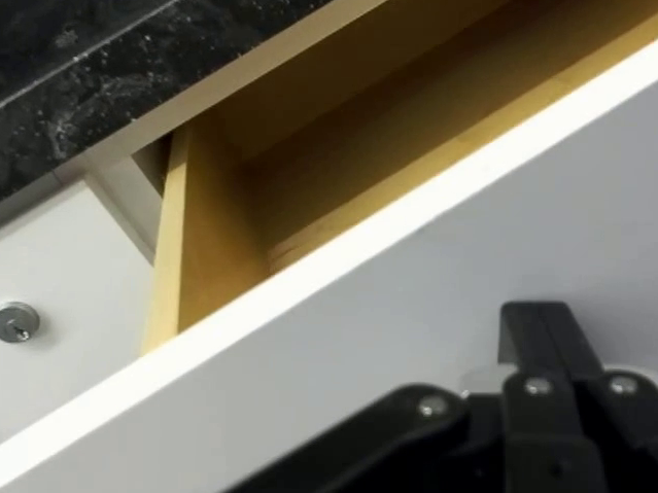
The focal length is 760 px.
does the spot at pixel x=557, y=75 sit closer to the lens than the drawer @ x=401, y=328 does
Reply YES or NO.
NO
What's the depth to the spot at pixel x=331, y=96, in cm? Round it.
62 cm
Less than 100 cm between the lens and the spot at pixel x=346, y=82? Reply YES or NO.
YES
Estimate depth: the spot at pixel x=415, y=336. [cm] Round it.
16 cm
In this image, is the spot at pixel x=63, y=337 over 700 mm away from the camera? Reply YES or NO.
NO
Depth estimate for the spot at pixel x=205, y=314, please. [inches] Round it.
10 in
